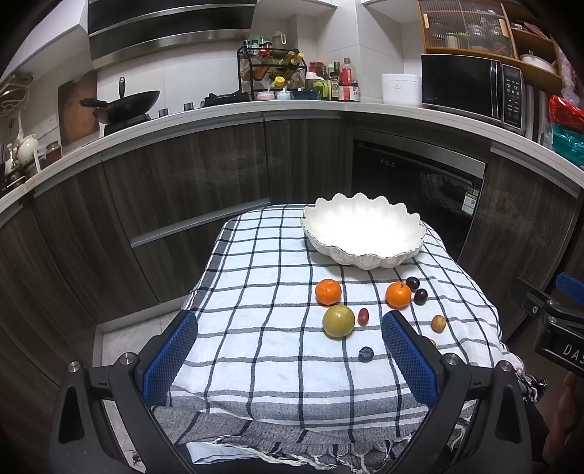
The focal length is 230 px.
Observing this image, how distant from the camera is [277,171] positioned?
84.6cm

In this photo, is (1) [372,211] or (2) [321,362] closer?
(2) [321,362]

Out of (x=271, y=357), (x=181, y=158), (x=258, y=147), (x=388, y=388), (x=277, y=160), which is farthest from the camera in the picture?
(x=277, y=160)

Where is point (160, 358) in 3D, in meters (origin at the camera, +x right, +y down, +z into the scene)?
(-0.049, 0.042, 0.067)

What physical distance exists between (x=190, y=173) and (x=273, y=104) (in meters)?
0.379

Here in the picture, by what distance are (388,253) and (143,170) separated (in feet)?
2.492

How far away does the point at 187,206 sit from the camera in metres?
0.741

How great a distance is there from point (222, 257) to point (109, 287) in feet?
2.143

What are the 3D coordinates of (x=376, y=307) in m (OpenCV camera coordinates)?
(0.148, 0.099, 0.351)

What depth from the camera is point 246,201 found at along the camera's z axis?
84.8 cm

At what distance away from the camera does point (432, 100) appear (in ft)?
1.991

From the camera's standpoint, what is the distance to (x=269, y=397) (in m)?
0.234

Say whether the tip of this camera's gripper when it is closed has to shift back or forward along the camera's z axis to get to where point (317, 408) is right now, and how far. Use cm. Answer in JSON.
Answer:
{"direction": "forward", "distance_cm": 8.9}

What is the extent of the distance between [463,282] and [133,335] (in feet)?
4.043

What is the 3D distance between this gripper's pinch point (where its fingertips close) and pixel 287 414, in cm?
18.6

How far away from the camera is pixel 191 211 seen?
75.8 centimetres

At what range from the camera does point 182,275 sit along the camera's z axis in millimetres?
859

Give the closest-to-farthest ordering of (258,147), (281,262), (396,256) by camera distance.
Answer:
(396,256) < (281,262) < (258,147)

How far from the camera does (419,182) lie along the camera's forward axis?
671 mm

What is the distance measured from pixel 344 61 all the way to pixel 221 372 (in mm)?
1241

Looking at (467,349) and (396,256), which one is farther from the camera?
(396,256)

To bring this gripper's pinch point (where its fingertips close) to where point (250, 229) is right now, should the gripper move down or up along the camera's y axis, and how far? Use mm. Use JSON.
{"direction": "up", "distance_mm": 86}

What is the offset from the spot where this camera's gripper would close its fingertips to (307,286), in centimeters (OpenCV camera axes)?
(3.4, 3.5, 27.5)

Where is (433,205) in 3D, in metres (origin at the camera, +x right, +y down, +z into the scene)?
(0.499, -0.148, 0.649)

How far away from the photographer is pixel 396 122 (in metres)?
0.650

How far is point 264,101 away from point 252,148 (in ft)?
0.594

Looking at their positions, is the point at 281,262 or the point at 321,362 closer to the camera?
the point at 321,362
